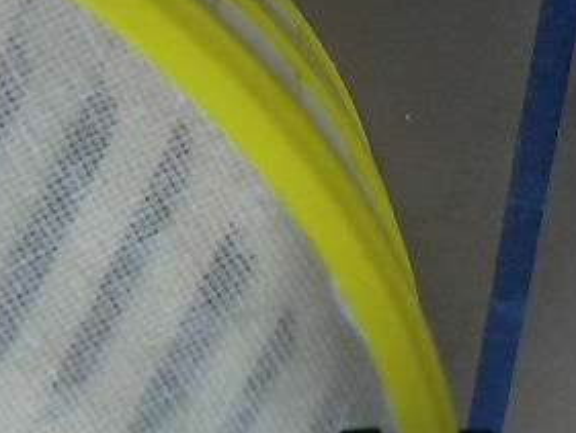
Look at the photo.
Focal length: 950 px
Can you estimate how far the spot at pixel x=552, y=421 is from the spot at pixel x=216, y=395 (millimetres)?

137 millimetres

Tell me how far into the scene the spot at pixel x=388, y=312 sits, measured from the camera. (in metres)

0.126 metres

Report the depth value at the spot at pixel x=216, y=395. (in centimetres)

15.9 centimetres

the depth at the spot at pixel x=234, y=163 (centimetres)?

14.3 centimetres

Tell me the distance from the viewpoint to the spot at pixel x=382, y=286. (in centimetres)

12.5 centimetres

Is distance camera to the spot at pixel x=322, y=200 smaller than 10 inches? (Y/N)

Y

